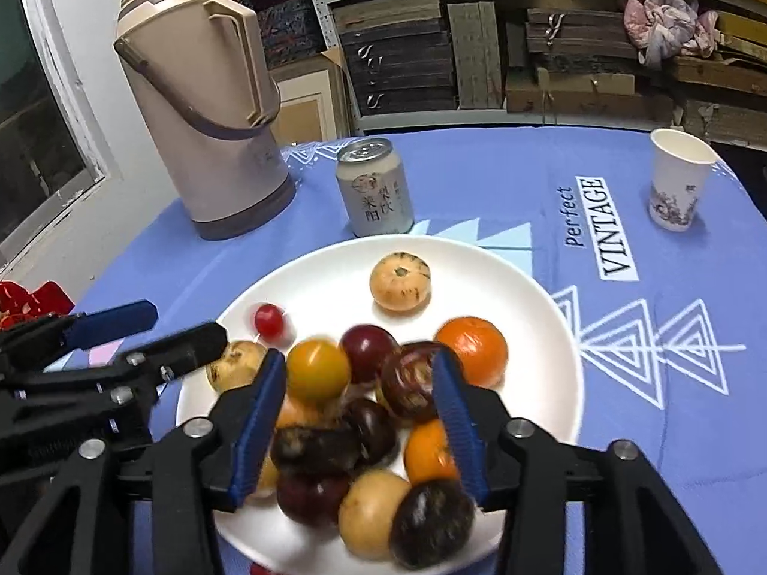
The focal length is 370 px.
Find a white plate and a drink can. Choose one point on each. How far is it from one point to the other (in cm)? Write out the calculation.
White plate: pixel (322, 290), depth ~ 30.5 cm
Drink can: pixel (371, 181), depth ~ 32.1 cm
Difference in the image plane ~ 10.4 cm
Depth difference = 32.1 - 30.5 = 1.6 cm
Total distance = sqrt(difference in the image plane**2 + depth difference**2) = sqrt(10.4**2 + 1.6**2) = 10.5 cm
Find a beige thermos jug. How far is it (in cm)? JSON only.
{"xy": [189, 49], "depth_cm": 32.3}
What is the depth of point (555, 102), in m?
1.002
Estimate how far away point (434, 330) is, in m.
0.256
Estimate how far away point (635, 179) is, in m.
0.334
